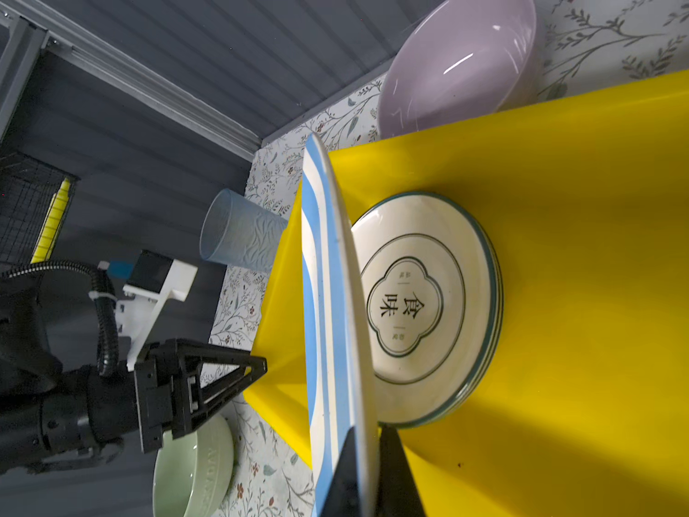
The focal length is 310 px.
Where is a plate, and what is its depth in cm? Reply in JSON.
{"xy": [431, 279], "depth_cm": 27.9}
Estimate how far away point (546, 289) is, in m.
0.230
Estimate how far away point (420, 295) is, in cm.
28.4
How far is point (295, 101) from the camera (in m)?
0.611
